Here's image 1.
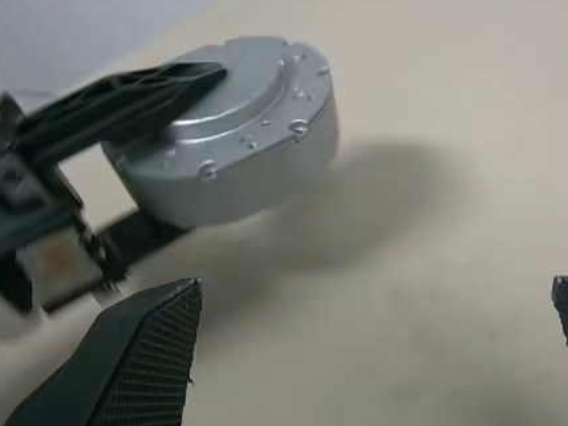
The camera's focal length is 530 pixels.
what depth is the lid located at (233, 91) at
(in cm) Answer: 18.3 centimeters
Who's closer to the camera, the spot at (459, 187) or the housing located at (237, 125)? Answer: The housing located at (237, 125)
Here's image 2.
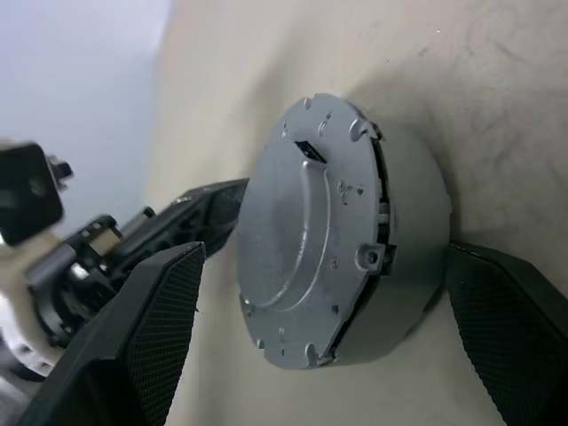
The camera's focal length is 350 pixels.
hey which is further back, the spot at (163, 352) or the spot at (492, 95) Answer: The spot at (492, 95)
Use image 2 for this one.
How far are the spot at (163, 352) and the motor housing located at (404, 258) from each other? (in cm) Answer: 5.8 centimeters
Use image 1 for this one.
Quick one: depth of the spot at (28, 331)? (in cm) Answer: 16.9 centimeters
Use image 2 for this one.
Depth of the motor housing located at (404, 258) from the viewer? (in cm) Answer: 8.3 centimeters
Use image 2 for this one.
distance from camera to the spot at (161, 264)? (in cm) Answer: 7.9 centimeters
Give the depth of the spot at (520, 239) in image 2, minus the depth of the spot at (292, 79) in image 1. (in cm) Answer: -10.3 centimeters
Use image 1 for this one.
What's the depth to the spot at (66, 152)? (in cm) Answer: 17.2 centimeters
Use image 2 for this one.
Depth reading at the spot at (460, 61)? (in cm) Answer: 10.6 centimeters
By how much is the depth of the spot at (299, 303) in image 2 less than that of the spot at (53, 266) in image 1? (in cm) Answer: 6.1 centimeters
